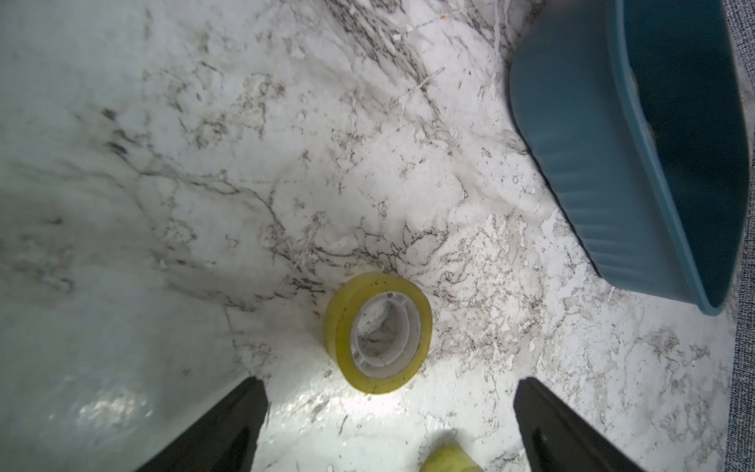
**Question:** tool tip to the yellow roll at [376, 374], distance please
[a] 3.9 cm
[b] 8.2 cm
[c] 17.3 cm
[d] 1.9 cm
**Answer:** [d]

